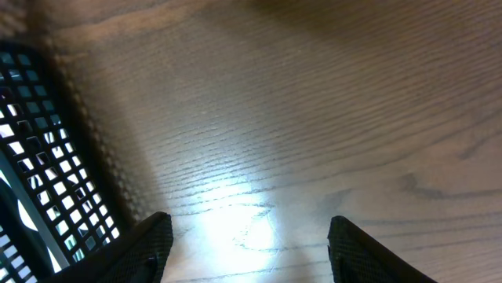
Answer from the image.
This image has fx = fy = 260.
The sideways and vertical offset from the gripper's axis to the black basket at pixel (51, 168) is 14.4cm to the left and 2.4cm down.
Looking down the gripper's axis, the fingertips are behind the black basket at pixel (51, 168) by 8.6cm.
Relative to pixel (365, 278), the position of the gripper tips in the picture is higher.
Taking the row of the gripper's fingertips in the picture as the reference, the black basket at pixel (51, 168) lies above it.
